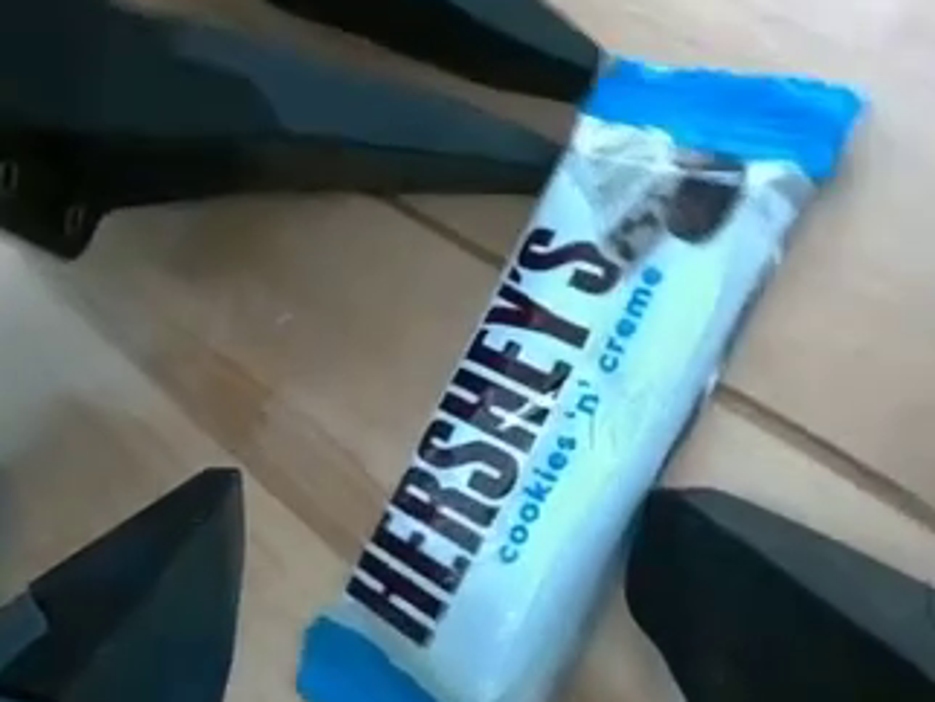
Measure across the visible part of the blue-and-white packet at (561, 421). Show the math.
True span ≈ 2.3 cm
Endpoints: (459, 369), (658, 471)
Apparent span = √((658 − 459)² + (471 − 369)²) = 224 px
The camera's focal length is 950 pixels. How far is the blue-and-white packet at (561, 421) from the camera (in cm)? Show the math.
Depth = focal length × true span ÷ apparent span = 950 × 2.3 ÷ 224 = 9.8 cm
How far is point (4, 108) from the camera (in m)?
0.096
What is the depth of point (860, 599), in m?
0.075
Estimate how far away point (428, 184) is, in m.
0.111
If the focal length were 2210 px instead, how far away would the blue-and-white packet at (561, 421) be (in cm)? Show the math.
Depth = focal length × true span ÷ apparent span = 2210 × 2.3 ÷ 224 = 22.7 cm
